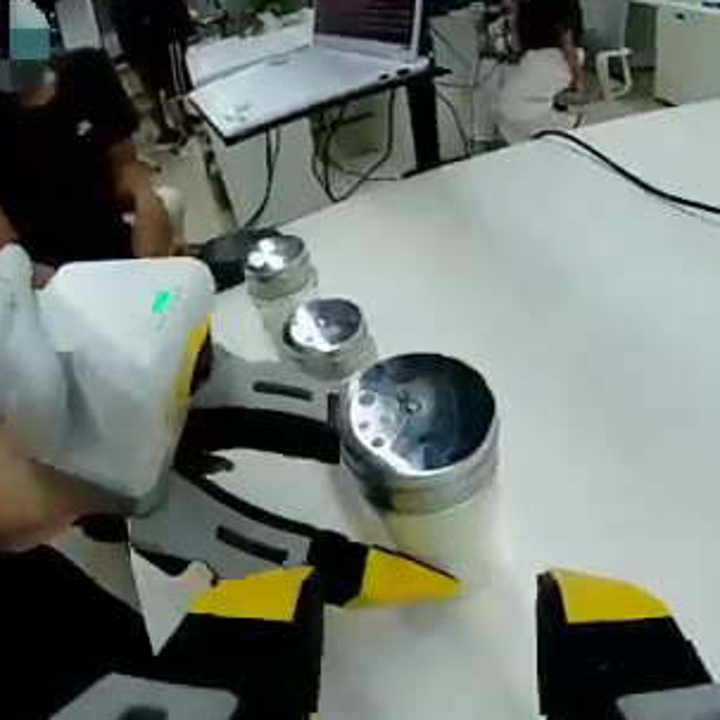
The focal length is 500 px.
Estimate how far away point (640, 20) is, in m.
2.624
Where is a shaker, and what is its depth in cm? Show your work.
Pixel: (417, 417)
Opposite edges: (348, 471), (495, 471)
Span in the image = 495 - 348 = 147 px
Physical span ~ 4.7 cm
Distance = focal length * physical span / span in the image = 500 * 4.7 / 147 = 16.0 cm
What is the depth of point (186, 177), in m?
2.714
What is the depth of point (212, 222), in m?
2.155
